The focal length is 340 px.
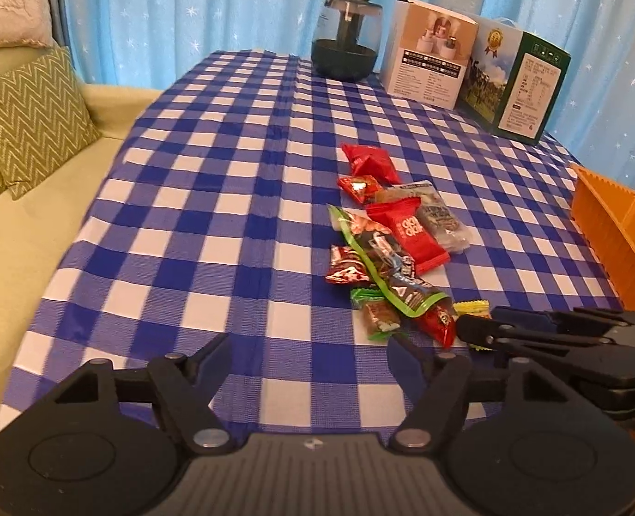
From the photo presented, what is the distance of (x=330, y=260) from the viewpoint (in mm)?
262

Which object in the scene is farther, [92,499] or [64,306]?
[64,306]

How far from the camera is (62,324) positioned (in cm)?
17.8

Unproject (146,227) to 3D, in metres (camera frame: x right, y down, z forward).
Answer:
(-0.137, -0.024, 0.251)

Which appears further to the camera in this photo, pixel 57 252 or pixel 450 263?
pixel 57 252

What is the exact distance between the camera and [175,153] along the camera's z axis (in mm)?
326

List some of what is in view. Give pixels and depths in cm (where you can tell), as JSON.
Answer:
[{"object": "orange tray", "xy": [622, 236]}, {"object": "tablecloth", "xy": [211, 203], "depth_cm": 28.3}]

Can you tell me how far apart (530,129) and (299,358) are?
0.60 m

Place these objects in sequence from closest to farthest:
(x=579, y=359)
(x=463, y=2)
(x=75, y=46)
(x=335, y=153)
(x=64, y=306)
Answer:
(x=579, y=359), (x=64, y=306), (x=335, y=153), (x=463, y=2), (x=75, y=46)

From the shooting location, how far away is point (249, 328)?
0.21 metres

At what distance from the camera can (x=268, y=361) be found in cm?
19.6

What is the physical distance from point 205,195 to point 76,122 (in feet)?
3.02

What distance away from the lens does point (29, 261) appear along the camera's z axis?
1.911 feet

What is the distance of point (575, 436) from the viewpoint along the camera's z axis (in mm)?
49

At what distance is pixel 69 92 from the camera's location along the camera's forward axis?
30.93 inches

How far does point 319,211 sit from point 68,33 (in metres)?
1.32

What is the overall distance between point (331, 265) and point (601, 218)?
359 mm

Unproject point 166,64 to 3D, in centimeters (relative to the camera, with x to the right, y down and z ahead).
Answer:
(-49.3, -63.2, 92.0)
